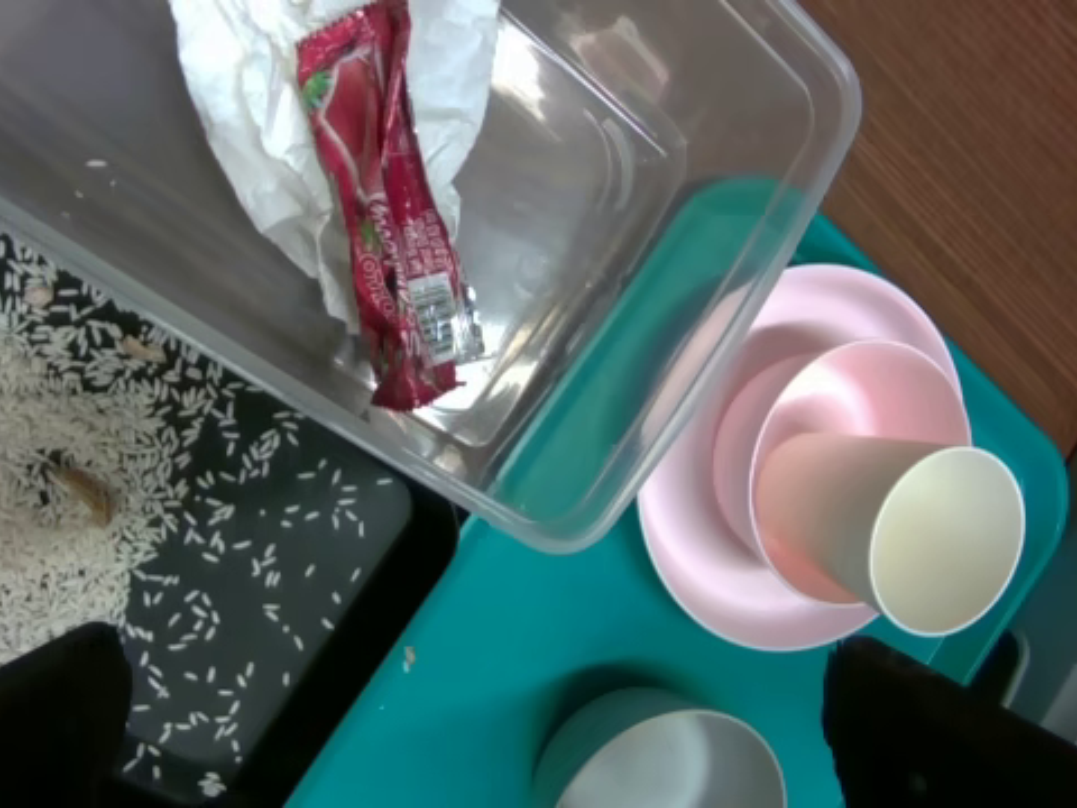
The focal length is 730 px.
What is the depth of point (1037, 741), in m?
0.07
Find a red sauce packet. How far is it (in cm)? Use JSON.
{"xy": [416, 317], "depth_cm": 27.0}
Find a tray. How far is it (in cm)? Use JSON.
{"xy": [539, 629], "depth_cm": 34.0}
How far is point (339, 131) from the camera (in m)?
0.24
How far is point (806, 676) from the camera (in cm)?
38.7
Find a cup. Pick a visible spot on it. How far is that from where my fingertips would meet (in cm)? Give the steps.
Where the fingertips would meet: pixel (473, 665), depth ≈ 9.5 cm
Cup: pixel (898, 512), depth ≈ 27.2 cm
Forward = object depth − fingertip depth = 27.2 − 9.5 = 17.7 cm
Right of the fingertips ≈ 15.8 cm
Down from the fingertips ≈ 0.6 cm
Total distance = √(forward² + right² + down²) = √(17.7² + 15.8² + 0.6²) = 23.7 cm
